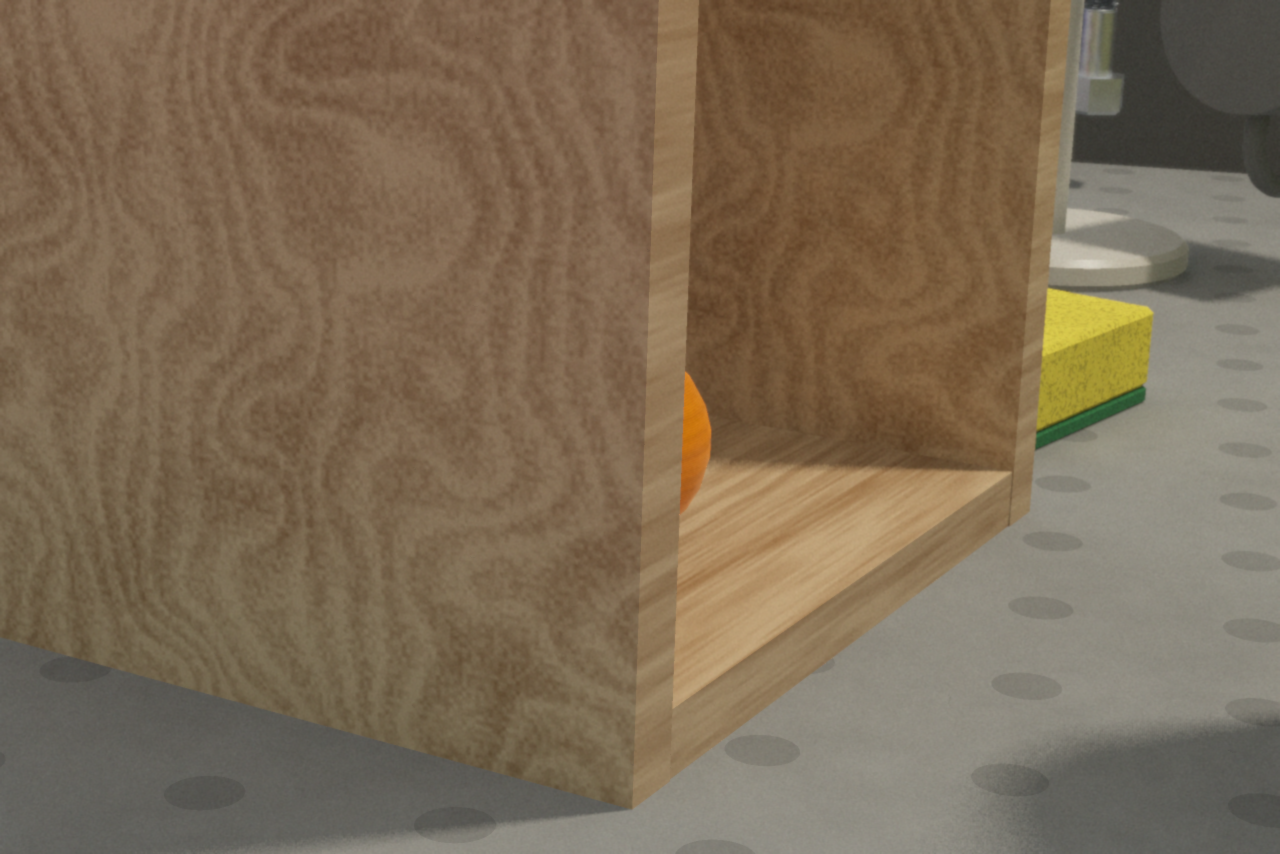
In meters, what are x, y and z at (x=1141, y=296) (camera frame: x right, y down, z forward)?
(0.219, -0.057, 1.058)

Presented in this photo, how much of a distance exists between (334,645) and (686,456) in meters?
0.12

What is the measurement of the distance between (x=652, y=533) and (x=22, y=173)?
187 mm

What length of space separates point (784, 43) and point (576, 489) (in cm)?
25.8

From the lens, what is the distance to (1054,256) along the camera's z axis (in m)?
1.06

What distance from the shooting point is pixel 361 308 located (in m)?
0.55

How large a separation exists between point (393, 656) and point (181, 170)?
0.12m

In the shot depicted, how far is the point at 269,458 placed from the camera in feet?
1.90

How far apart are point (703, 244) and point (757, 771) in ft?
0.82

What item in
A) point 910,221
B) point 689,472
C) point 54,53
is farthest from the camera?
point 910,221

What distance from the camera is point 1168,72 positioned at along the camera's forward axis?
1.35 m

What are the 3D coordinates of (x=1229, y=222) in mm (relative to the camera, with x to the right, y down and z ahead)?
(298, -103, 1221)

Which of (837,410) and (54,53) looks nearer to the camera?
(54,53)

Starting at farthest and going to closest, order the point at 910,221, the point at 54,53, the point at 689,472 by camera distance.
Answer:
the point at 910,221
the point at 689,472
the point at 54,53

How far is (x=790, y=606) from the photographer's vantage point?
0.63 meters

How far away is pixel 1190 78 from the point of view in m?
1.04

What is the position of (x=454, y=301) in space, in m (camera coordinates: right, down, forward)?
(-0.041, -0.028, 0.541)

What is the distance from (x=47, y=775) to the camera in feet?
1.83

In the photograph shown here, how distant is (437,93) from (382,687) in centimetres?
14.4

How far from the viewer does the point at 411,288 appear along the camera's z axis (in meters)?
0.55

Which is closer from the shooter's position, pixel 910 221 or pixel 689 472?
pixel 689 472

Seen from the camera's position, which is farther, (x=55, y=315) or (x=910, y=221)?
(x=910, y=221)

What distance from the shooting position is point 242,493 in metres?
0.58
